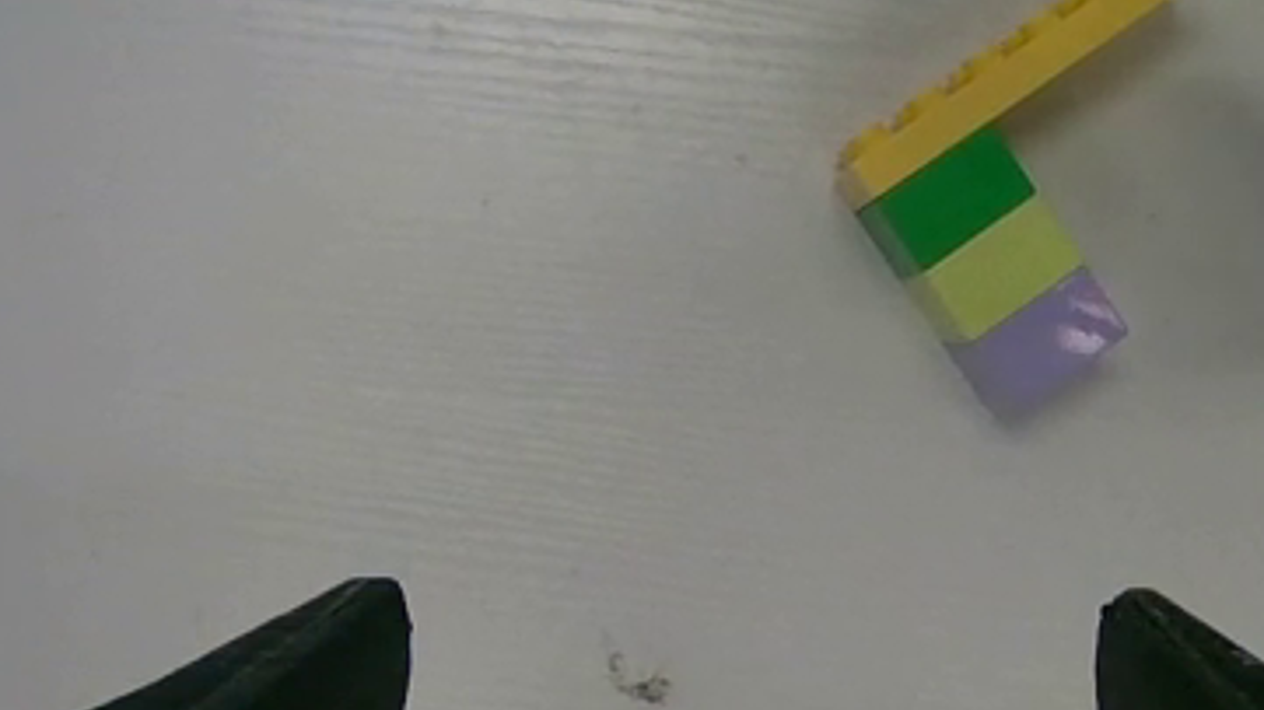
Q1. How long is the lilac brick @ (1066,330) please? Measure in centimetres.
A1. 3.5 centimetres

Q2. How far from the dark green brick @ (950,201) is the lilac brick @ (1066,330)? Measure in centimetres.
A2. 3.9 centimetres

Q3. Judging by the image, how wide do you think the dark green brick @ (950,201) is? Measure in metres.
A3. 0.018 metres

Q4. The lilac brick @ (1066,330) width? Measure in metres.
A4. 0.020 metres

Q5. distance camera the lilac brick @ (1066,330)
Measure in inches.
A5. 12.0 inches

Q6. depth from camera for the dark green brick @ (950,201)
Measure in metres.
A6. 0.300 metres

